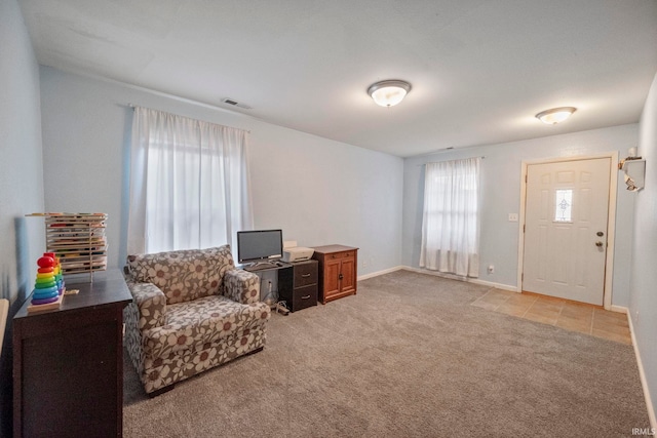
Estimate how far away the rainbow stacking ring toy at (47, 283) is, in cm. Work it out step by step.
Edge pixels: (50, 253), (42, 305)
Real size ≈ 24.4 cm
Size in pixels = √((50 − 42)² + (305 − 253)²) = 53 px
Focal length ≈ 270 px
Depth = focal length × real size / size in pixels = 270 × 24.4 / 53 = 124.3 cm
